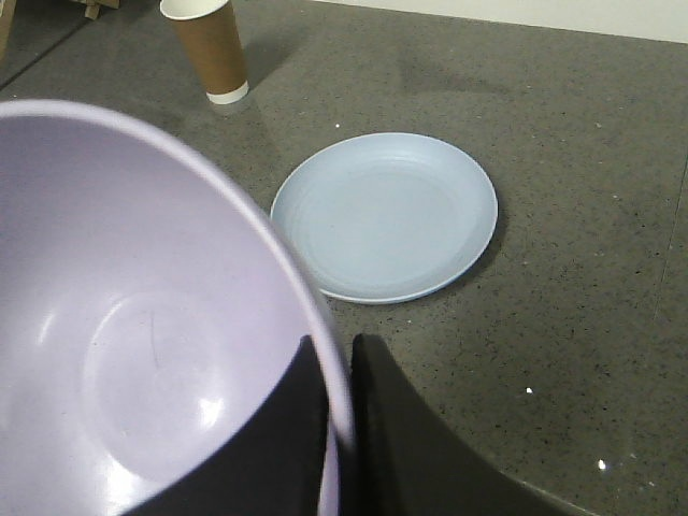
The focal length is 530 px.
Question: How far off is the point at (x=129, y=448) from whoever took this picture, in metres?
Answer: Relative to the camera, the point at (x=129, y=448) sits at a depth of 0.155 metres.

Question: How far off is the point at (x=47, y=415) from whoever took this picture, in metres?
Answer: Relative to the camera, the point at (x=47, y=415) sits at a depth of 0.155 metres.

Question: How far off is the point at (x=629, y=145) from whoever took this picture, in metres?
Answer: Relative to the camera, the point at (x=629, y=145) sits at a depth of 0.556 metres.

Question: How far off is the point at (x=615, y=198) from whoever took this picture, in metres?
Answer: Relative to the camera, the point at (x=615, y=198) sits at a depth of 0.513 metres.

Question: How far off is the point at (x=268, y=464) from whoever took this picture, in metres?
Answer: Relative to the camera, the point at (x=268, y=464) sits at a depth of 0.069 metres.

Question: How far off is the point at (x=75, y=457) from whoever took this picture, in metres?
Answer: Relative to the camera, the point at (x=75, y=457) sits at a depth of 0.154 metres.

